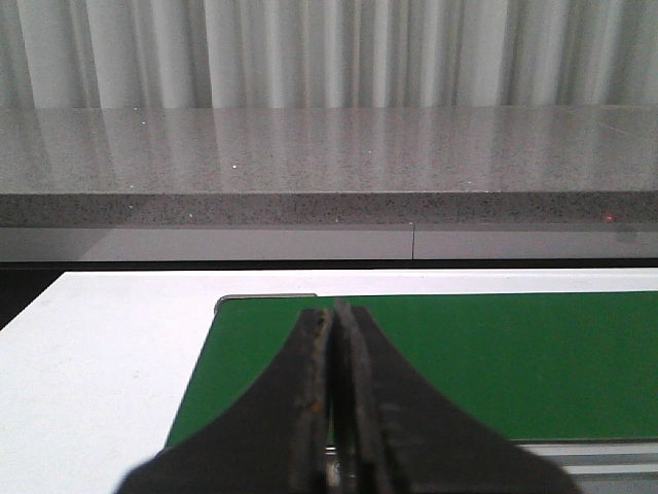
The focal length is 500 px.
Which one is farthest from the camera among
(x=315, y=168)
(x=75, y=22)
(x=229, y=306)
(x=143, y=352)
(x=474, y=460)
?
(x=75, y=22)

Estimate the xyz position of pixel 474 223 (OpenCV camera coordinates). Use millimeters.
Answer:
(165, 0, 575)

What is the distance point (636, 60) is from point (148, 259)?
1.12 m

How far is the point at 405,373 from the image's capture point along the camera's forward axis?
0.281 ft

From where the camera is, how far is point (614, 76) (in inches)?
44.94

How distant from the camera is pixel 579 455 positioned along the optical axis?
26.0 centimetres

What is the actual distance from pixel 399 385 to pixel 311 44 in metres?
1.12

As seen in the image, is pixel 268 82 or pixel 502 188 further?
pixel 268 82

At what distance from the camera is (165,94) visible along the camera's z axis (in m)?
1.13

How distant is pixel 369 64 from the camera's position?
113.9cm

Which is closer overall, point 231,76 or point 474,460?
point 474,460

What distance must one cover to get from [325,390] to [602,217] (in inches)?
22.38

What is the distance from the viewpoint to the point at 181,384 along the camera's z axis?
409mm

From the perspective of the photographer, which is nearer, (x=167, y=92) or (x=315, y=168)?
(x=315, y=168)

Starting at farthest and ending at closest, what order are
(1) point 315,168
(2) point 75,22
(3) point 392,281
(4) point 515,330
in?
(2) point 75,22, (1) point 315,168, (3) point 392,281, (4) point 515,330

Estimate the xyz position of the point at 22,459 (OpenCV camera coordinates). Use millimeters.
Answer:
(-206, 157, 339)

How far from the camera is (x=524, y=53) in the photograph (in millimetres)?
1138

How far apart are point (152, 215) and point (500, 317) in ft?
1.30

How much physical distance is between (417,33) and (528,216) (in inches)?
26.96

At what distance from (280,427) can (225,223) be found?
52.6cm

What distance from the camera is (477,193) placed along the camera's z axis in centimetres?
55.9

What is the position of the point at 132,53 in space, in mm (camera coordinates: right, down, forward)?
(-428, -370, 1100)

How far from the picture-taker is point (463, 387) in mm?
298
